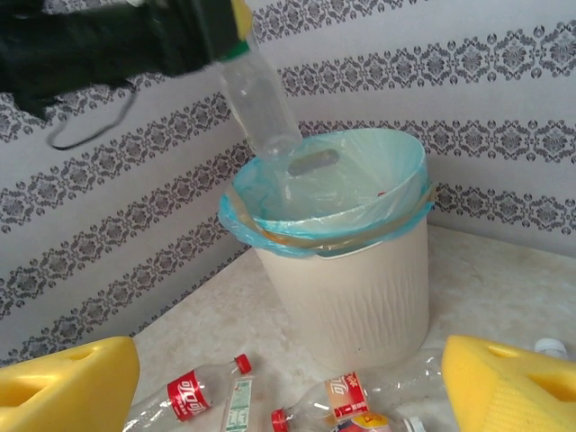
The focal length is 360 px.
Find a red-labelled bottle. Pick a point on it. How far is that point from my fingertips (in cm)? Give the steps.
Where the fingertips would meet: at (290, 353), depth ~ 9.3 cm
Red-labelled bottle: at (201, 389), depth ~ 53.0 cm
Forward = object depth - fingertip depth = 53.0 - 9.3 = 43.7 cm
Right of the fingertips ~ -13.2 cm
Down from the fingertips ~ 22.0 cm
Distance = sqrt(forward**2 + right**2 + down**2) = sqrt(43.7**2 + (-13.2)**2 + 22.0**2) = 50.7 cm
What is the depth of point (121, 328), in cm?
80.1
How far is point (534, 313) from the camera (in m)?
0.533
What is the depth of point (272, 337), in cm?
64.5
